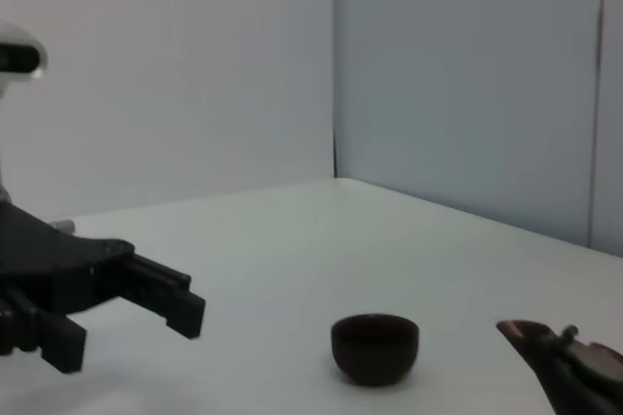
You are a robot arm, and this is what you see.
Put a dot at the midpoint of the teacup and the spout: is the teacup to the dot's right or left?
[A] right
[B] left
Answer:
[B] left
Reading the picture like a line of English text, which of the spout or the teacup would you reach last?
[A] the spout
[B] the teacup
Answer:
[A] the spout
In 'the teacup is ___ the camera than the spout', which phrase, closer to or farther from, would make the sentence right?
[A] closer to
[B] farther from
Answer:
[B] farther from
If a cord tied at the lens exactly reached the spout, would it be too short for the teacup?
[A] no
[B] yes
Answer:
[B] yes
